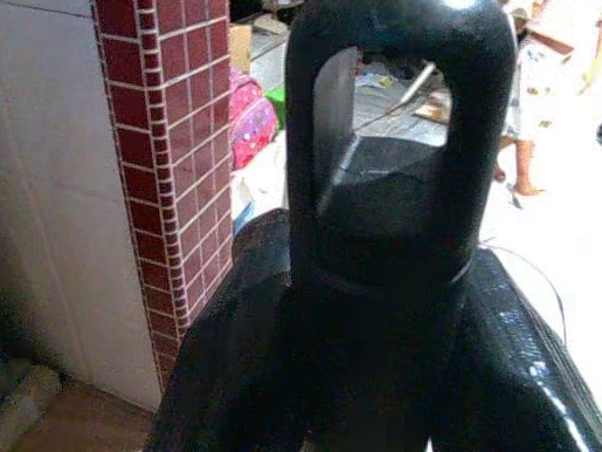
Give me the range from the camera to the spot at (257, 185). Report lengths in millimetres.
969 mm
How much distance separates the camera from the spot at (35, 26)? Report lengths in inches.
20.6 in
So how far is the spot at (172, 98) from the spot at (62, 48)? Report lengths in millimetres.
132 mm
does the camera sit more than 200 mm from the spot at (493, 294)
Nope
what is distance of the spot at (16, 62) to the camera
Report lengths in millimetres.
569 mm
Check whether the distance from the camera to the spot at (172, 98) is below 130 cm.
Yep
